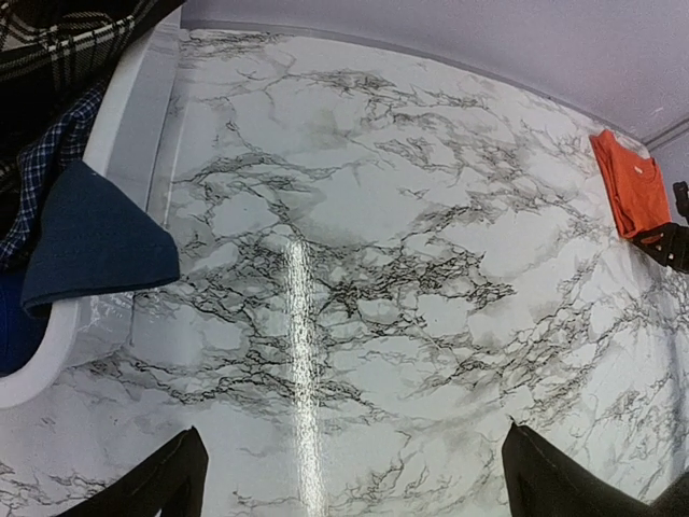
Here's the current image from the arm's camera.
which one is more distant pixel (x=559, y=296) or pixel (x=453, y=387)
Pixel (x=559, y=296)
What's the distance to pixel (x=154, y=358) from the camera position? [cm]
About 25.2 cm
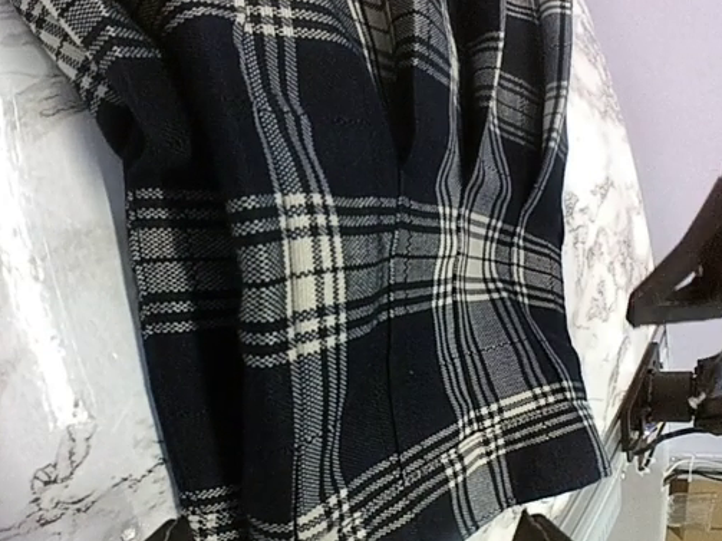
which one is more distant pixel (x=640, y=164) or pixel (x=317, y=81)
Pixel (x=640, y=164)
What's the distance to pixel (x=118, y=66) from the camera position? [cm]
About 9.2 cm
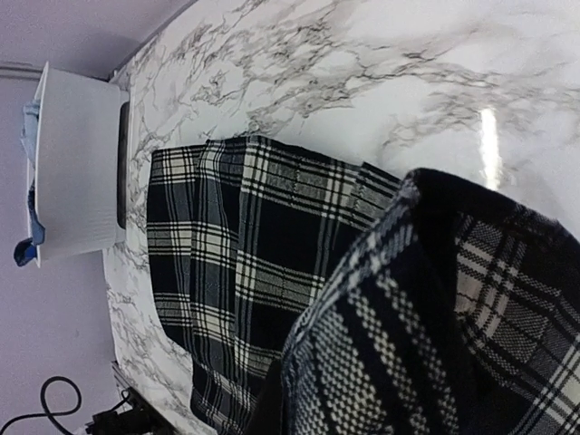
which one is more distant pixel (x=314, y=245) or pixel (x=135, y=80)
Pixel (x=135, y=80)
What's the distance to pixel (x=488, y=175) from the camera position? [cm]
About 16.5 cm
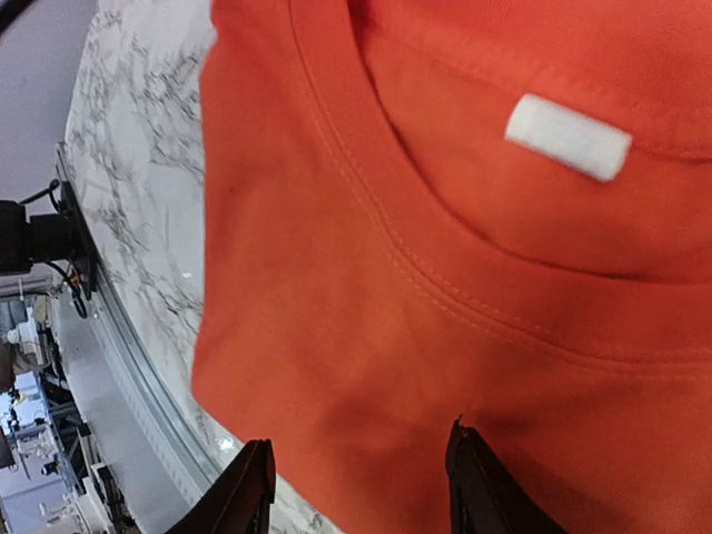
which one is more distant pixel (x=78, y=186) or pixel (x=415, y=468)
Pixel (x=78, y=186)
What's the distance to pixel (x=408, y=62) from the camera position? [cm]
About 9.1 cm
